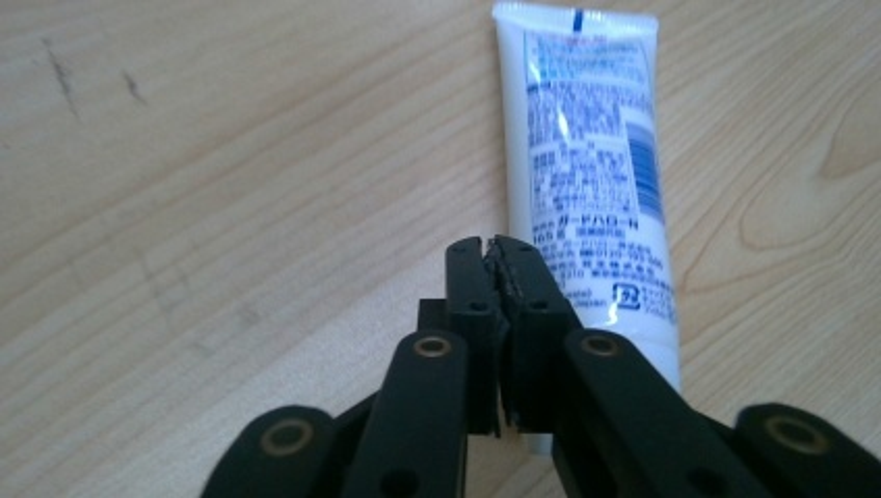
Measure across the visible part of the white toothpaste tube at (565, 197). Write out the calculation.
True size ≈ 4.0 cm
Edges: (509, 201), (658, 191)
Size in the image = √((658 − 509)² + (201 − 191)²) = 149 px
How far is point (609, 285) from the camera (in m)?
0.11
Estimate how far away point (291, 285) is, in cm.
14.0
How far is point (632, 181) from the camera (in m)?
0.12
